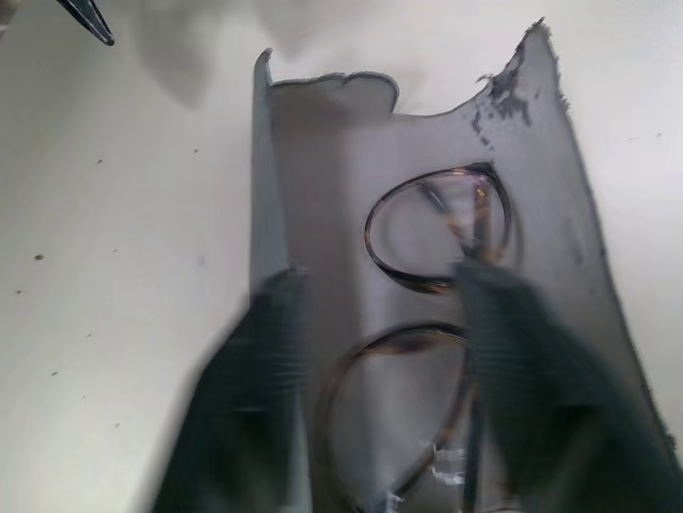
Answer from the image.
the surface at (453, 206) depth estimate (inches) = 6
the surface at (551, 222) depth value (inches) = 6
depth of the surface at (83, 350) (inches) = 6
distance from camera to the surface at (173, 342) (inches) = 6
